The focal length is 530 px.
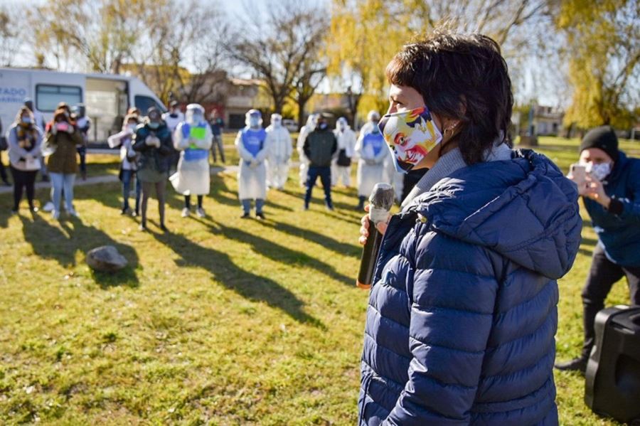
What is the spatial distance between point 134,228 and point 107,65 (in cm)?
2550

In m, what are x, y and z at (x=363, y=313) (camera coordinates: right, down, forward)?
(0.44, 1.02, 5.34)

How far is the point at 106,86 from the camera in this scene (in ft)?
57.6

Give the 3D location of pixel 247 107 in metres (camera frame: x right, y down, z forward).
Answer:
(-8.12, -11.81, 58.53)

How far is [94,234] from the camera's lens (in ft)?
26.7

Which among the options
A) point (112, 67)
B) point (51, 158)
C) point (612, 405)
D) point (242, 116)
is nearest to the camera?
point (612, 405)

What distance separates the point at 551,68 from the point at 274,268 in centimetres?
1618

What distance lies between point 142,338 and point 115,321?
50 centimetres

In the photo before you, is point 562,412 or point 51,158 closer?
point 562,412

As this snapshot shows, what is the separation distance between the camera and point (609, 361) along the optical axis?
11.2ft

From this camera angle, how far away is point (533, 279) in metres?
1.45

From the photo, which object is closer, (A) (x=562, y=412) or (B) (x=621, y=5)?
(A) (x=562, y=412)

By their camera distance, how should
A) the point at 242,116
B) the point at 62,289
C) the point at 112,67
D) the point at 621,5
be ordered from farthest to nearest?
the point at 242,116, the point at 112,67, the point at 621,5, the point at 62,289

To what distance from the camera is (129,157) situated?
920 centimetres

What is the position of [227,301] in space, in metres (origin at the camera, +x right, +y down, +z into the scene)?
(-0.97, 0.92, 5.50)

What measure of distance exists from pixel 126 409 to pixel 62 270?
3386 mm

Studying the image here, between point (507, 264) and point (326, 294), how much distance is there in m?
4.52

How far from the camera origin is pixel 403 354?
1.47 meters

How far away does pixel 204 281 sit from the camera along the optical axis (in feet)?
20.0

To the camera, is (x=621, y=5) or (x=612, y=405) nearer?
(x=612, y=405)

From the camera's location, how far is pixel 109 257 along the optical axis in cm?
619

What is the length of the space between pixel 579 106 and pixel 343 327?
2338 cm

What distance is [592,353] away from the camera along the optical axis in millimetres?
3570
